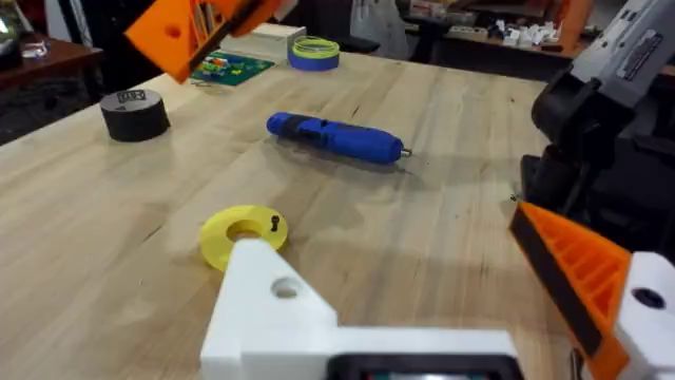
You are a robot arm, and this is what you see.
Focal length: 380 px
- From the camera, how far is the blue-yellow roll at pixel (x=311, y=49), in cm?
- Roughly 87.2 cm.
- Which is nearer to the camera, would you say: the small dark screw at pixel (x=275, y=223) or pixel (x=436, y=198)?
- The small dark screw at pixel (x=275, y=223), I think.
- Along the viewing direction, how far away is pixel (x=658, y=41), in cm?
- I'd say 34.2 cm.
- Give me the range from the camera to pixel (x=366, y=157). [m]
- That's 0.531 m.
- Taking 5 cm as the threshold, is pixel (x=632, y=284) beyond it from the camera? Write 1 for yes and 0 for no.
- 1
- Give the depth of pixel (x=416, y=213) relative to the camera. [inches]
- Close to 18.0 in.
